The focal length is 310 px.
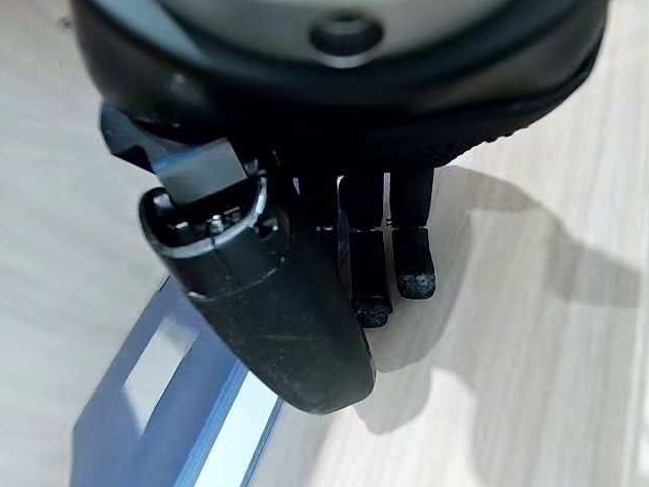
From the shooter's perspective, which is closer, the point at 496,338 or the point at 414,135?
the point at 414,135

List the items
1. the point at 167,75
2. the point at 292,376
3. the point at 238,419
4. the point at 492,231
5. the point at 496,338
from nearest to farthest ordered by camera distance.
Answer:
the point at 167,75 < the point at 292,376 < the point at 496,338 < the point at 492,231 < the point at 238,419

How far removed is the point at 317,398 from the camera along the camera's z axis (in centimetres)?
7.7

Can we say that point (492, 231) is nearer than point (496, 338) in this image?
No

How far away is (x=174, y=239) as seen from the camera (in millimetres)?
53

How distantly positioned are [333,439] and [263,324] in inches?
3.05

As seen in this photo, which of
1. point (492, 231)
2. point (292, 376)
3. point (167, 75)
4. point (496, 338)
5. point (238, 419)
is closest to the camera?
point (167, 75)

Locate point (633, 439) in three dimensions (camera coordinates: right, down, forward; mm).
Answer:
(65, 41, 63)

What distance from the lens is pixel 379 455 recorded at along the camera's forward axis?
0.322 feet

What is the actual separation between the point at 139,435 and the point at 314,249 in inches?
7.25

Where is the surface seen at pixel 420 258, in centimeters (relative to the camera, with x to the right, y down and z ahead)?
(3.7, 0.6, 12.1)

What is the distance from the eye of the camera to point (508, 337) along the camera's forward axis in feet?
0.302

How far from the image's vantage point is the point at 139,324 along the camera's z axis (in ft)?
0.862

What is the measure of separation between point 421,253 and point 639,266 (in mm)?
60

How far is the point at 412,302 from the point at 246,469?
0.333 feet

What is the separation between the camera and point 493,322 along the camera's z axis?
0.098 metres

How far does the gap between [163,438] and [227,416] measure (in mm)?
42

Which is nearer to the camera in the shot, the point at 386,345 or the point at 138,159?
the point at 138,159

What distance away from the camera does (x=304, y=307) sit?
0.204 ft

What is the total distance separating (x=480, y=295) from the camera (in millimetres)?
105

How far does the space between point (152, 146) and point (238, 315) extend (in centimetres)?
3.3

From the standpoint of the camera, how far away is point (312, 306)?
0.208 ft

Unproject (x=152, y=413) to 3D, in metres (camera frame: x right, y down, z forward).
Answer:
(-0.098, 0.097, 0.176)
